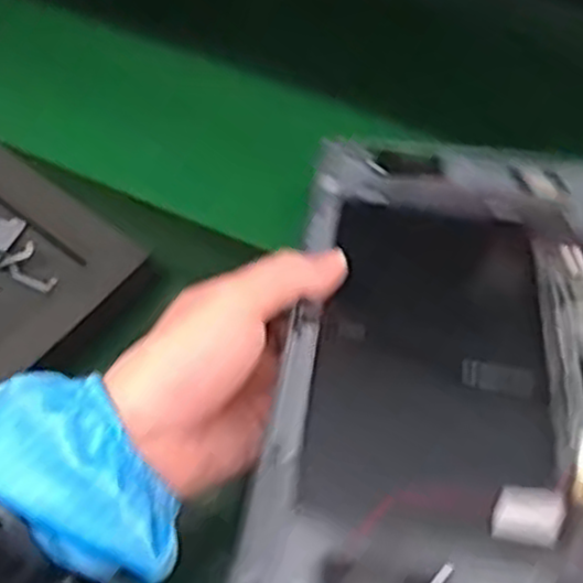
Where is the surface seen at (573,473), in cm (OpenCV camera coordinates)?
(9.9, 6.4, 30.0)

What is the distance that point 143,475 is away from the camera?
30.5 cm

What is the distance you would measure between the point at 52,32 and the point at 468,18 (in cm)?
37.1

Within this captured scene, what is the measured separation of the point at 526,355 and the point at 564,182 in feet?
0.410

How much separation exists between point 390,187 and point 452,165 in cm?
4.1

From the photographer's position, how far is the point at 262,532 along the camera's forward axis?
274mm

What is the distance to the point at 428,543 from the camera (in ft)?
0.905

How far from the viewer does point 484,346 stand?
34.4cm

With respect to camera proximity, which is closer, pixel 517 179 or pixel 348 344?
pixel 348 344

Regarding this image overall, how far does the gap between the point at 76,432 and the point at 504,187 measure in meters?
0.240

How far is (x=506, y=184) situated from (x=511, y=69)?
40.9cm

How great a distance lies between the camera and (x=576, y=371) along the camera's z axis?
33.3cm

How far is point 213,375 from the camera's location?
12.71 inches

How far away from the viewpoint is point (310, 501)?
28.6cm

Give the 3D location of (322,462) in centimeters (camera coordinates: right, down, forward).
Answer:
(1.1, 5.9, 29.8)

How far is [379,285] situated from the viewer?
371 mm

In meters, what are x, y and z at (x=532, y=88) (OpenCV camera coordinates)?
(0.222, -0.186, 0.790)

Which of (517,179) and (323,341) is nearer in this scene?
(323,341)

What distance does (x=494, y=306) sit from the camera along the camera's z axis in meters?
0.360

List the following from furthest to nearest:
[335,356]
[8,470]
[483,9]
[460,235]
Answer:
[483,9] → [460,235] → [335,356] → [8,470]

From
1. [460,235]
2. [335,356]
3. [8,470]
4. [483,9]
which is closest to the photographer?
[8,470]

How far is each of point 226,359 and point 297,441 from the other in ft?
0.144

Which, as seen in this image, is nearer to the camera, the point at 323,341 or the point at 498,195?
the point at 323,341
